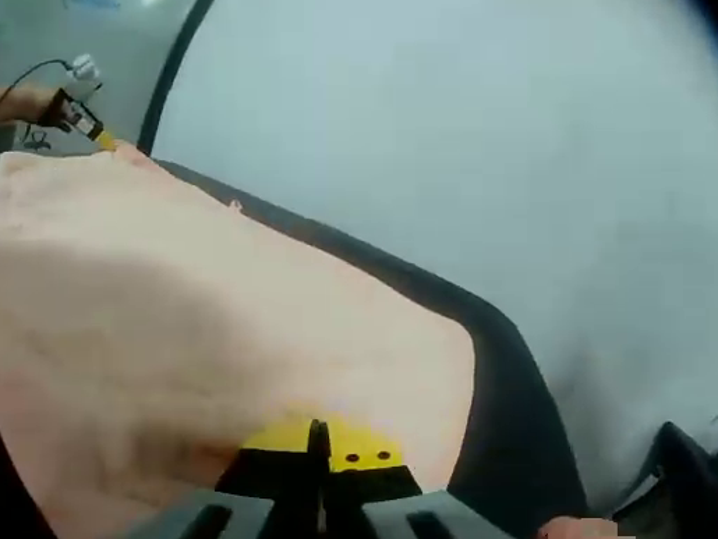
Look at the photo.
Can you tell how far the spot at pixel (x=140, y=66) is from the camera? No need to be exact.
The spot at pixel (x=140, y=66) has a depth from the camera of 64 cm.
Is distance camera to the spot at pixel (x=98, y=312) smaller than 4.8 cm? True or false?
false
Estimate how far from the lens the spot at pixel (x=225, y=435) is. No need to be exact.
In this image, the depth of the spot at pixel (x=225, y=435) is roughly 9 cm.
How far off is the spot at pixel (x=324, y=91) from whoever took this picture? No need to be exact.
The camera depth at the spot at pixel (x=324, y=91) is 62 cm.
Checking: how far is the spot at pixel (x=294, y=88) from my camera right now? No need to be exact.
The photo places the spot at pixel (x=294, y=88) at a depth of 64 cm.
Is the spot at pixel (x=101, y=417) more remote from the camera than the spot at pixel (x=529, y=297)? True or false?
false
